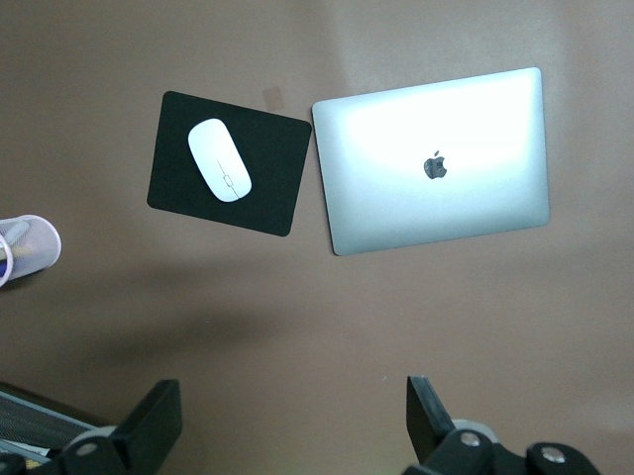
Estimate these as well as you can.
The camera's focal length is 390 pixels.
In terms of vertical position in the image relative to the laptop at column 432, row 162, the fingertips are further down.
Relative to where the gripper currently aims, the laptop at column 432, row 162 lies 0.162 meters right and 0.138 meters up.
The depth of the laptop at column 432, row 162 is 0.518 meters.
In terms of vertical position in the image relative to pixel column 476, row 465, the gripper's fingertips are further up.
